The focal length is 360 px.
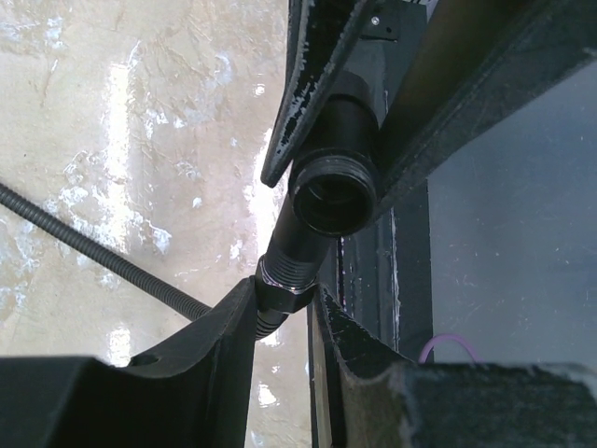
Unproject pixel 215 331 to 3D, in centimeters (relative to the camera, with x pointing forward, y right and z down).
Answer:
(9.0, -2.2, 2.6)

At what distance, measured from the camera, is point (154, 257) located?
334 mm

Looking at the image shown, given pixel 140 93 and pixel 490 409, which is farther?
pixel 140 93

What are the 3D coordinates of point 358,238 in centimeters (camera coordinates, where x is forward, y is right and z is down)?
(39.7, 5.9, 1.3)

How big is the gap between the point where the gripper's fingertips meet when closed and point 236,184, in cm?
23.1

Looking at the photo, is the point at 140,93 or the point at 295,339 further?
the point at 295,339

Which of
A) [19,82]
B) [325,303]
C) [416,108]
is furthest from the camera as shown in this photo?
[19,82]

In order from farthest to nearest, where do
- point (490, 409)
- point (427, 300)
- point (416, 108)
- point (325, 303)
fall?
point (427, 300)
point (325, 303)
point (416, 108)
point (490, 409)

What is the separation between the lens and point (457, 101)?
0.076 meters

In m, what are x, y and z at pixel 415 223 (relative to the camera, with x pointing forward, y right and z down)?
(0.417, 0.127, -0.004)

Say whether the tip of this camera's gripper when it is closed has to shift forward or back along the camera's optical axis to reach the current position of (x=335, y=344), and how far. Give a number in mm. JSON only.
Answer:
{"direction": "back", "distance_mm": 66}

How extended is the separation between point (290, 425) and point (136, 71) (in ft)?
1.235

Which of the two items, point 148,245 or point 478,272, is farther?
point 478,272

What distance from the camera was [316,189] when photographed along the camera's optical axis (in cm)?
9.0

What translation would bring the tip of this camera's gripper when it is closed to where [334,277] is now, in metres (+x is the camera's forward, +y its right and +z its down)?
(0.244, 0.040, 0.030)

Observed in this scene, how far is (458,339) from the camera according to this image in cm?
42.7

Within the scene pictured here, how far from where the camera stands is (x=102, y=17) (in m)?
0.329

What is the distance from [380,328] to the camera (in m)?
0.401

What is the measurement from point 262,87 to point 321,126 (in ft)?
1.002

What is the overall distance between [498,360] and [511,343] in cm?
2.9

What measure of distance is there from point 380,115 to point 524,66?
14.11 inches

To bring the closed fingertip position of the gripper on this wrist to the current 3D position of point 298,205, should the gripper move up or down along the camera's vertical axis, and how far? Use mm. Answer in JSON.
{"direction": "up", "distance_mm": 30}

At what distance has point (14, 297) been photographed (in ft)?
0.979

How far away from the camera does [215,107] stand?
1.176 feet

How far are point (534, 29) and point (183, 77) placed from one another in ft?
1.133

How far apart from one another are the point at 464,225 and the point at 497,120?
392mm

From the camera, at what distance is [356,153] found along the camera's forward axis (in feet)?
0.285
